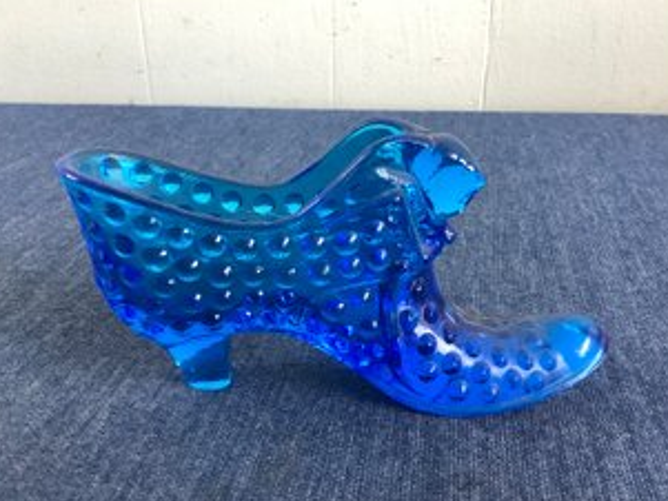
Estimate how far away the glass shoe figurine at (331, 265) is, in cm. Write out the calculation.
Edges: (59, 165), (603, 354)
Actual size across the view ≈ 15.7 cm
Size in the image = √((603 − 59)² + (354 − 165)²) = 576 px
Focal length ≈ 680 px
Distance from the camera = focal length × actual size ÷ size in the image = 680 × 15.7 ÷ 576 = 18.5 cm
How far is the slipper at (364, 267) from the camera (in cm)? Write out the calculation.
Edges: (59, 164), (603, 353)
Actual size across the view ≈ 15.7 cm
Size in the image = √((603 − 59)² + (353 − 164)²) = 576 px
Distance from the camera = focal length × actual size ÷ size in the image = 680 × 15.7 ÷ 576 = 18.5 cm
